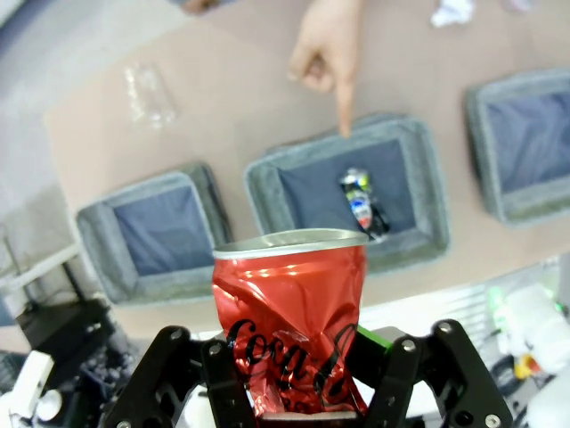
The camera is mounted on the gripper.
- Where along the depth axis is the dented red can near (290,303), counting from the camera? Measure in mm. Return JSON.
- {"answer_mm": 102}
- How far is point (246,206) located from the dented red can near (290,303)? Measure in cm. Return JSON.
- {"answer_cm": 48.3}
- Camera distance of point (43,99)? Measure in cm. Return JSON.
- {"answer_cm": 154.8}
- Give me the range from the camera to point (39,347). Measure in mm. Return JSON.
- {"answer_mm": 1160}
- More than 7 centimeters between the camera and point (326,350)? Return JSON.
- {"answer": true}
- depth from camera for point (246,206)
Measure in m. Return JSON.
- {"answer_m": 0.577}
